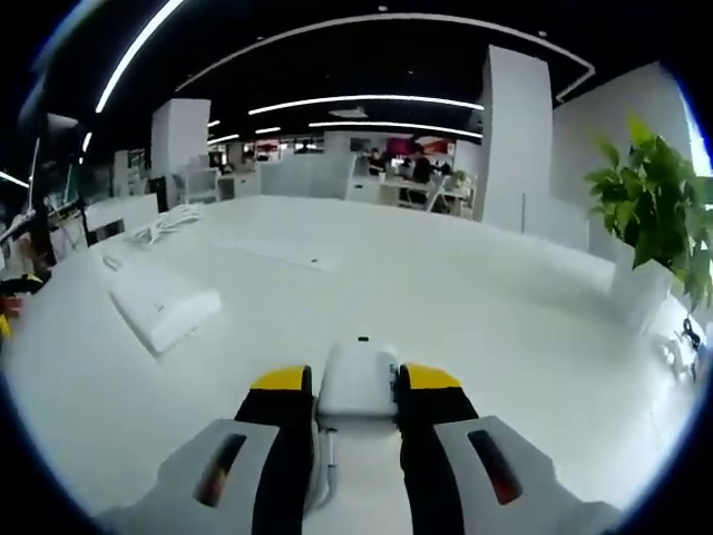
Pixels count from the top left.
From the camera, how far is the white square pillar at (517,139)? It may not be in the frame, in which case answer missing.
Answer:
about 181 centimetres
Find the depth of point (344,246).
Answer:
about 42 centimetres
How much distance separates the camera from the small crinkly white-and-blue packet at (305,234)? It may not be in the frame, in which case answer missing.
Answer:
missing
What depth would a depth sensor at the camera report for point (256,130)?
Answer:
about 439 centimetres
